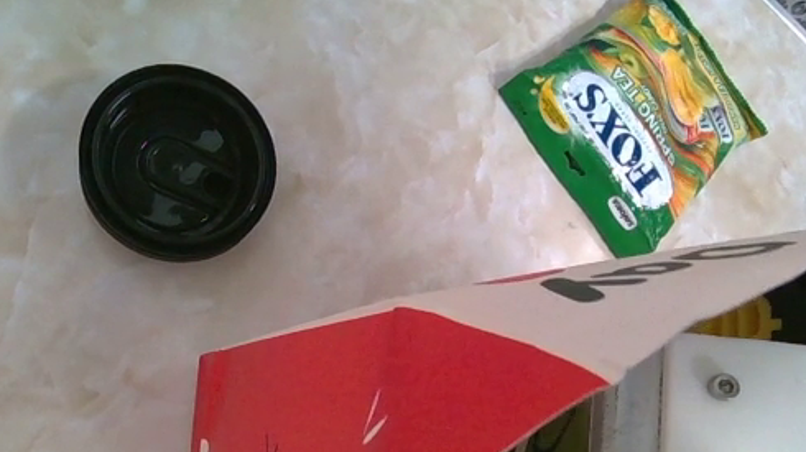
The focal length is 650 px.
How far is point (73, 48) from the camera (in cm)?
33.0
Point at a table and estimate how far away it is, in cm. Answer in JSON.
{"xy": [377, 89], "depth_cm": 38.3}
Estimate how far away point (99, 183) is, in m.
0.284
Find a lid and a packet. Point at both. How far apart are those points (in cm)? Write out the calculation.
Lid: pixel (180, 161), depth ≈ 31.4 cm
Packet: pixel (630, 114), depth ≈ 40.1 cm
Offset across the image ≈ 26.2 cm
Depth offset = 40.1 - 31.4 = 8.7 cm
Distance = sqrt(offset across the image^2 + depth offset^2) = sqrt(26.2^2 + 8.7^2) = 27.6 cm
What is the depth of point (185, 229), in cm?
31.0
